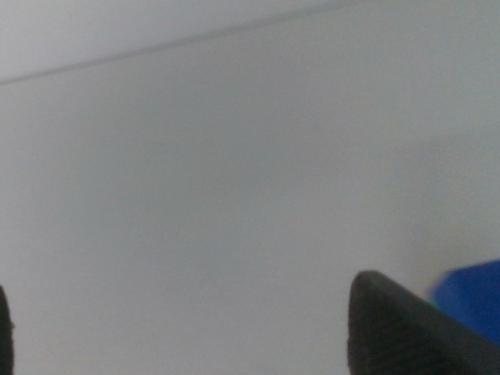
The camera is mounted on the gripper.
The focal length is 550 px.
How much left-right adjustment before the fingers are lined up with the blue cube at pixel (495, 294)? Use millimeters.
right: 186mm
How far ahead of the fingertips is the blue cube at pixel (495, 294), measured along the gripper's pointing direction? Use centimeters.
18.0cm
